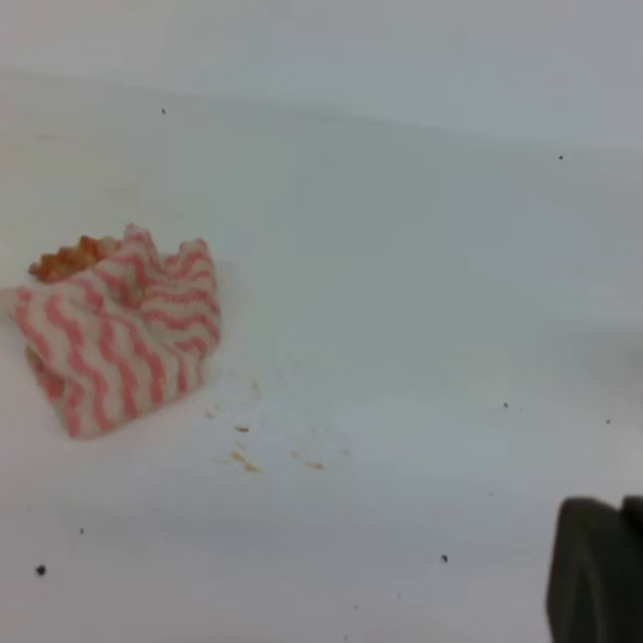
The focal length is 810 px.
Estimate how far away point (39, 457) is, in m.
0.313
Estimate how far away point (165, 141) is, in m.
0.504
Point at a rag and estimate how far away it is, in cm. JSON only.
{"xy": [118, 327], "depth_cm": 33.5}
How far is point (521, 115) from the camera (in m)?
0.588
